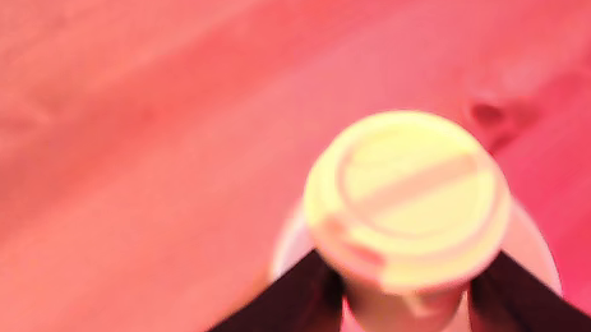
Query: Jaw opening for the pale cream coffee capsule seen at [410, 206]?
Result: 3.3 centimeters
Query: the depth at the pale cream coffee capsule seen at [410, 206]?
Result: 9.6 centimeters
